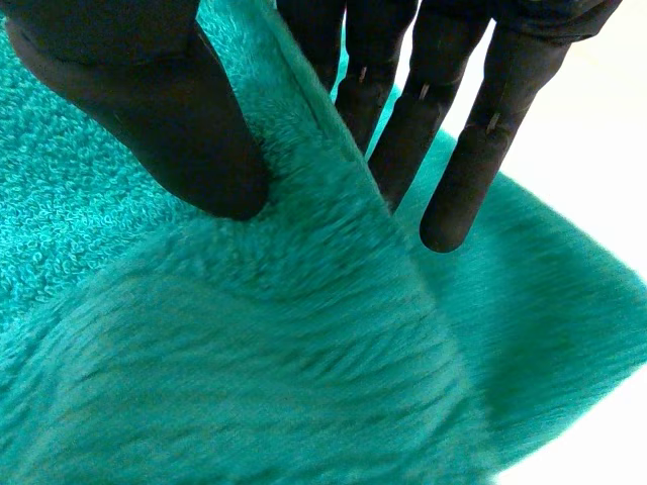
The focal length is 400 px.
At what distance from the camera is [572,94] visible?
0.37 metres

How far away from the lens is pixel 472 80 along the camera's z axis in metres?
0.32

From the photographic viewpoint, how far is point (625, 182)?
0.904 feet

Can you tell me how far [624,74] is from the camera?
45.4 cm

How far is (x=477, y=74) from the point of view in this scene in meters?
0.33

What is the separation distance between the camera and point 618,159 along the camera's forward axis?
29.9 centimetres

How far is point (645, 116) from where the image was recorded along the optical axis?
15.63 inches

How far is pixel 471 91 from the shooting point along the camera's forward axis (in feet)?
0.99

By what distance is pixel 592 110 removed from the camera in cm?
35.9
